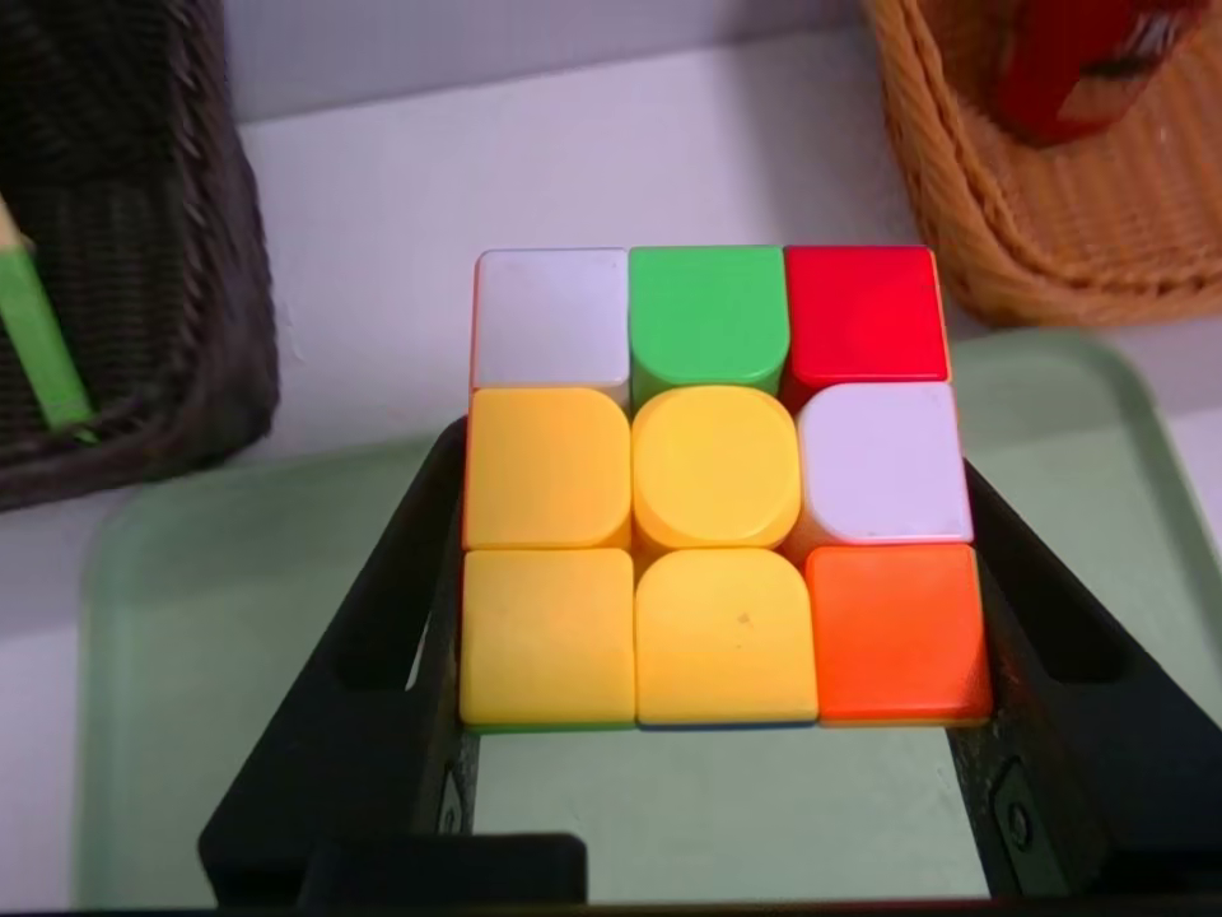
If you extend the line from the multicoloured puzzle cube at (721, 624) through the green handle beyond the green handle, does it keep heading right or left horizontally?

Left.

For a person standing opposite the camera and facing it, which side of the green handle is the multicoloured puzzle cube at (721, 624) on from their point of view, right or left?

Left.

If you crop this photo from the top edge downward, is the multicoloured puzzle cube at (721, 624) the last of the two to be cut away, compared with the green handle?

Yes.

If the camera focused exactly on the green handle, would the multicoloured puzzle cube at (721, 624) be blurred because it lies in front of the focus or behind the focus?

In front of the focus.

